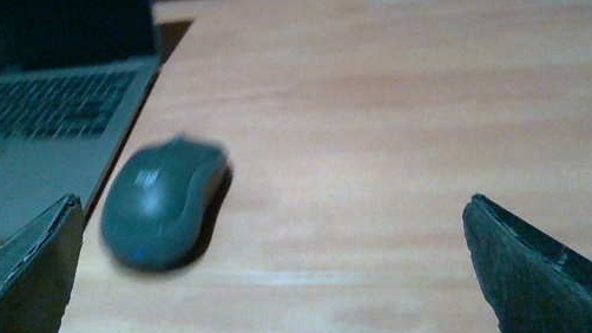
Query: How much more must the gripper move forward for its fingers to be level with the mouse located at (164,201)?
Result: Roughly 11.2 cm ahead of the tips.
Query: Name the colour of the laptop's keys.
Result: Dark grey or black
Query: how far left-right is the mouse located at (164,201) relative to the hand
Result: Should be 4.3 cm left.
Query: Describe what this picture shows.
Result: A dark computer mouse sits beside a partly visible open laptop on a wooden surface, with two dark gripper fingers at the lower edges of the view.
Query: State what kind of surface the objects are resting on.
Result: They are on a light brown surface with a wood grain.
